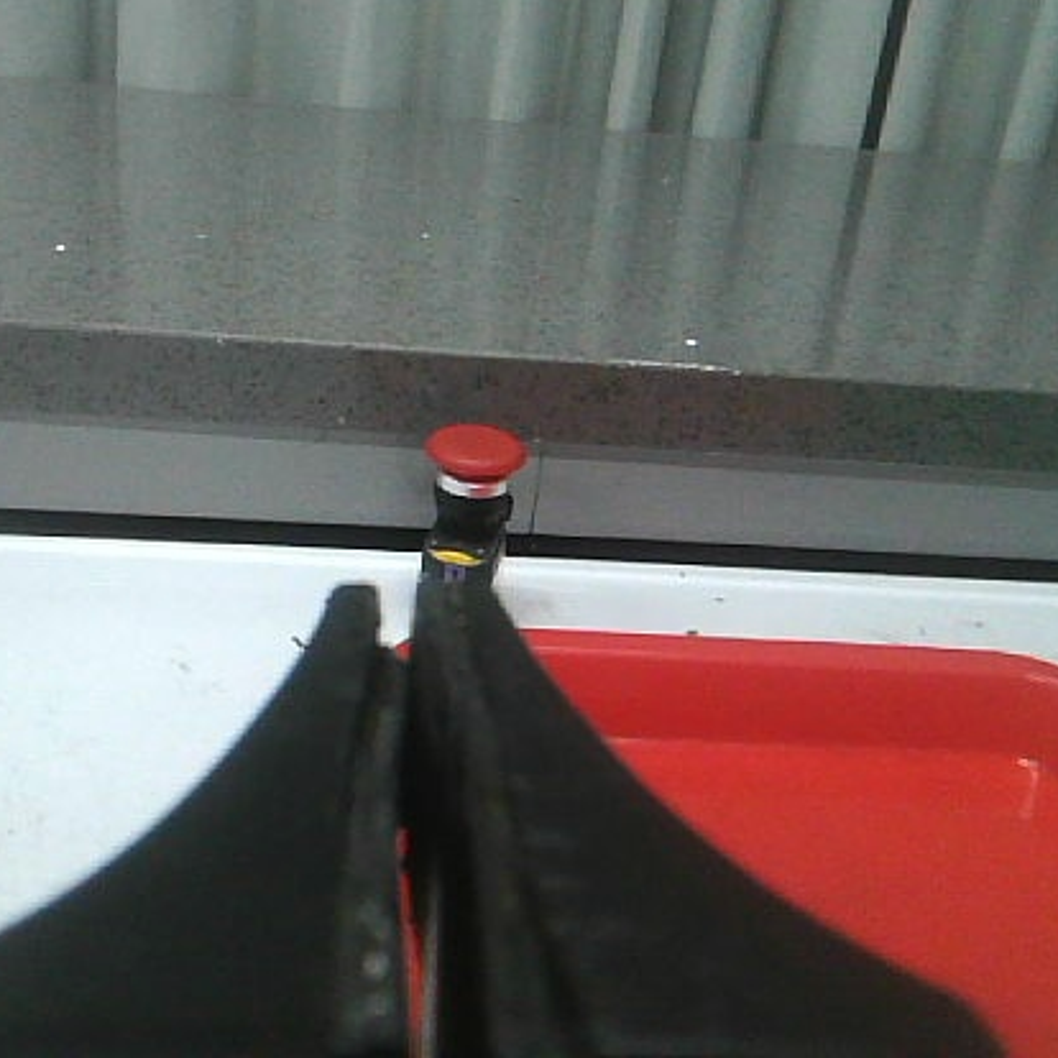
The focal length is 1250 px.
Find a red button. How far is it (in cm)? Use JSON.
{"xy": [471, 451], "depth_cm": 47.9}
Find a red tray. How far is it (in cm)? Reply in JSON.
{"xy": [969, 808], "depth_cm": 41.8}
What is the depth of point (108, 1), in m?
1.122
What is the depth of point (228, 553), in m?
0.541
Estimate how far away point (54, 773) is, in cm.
40.0
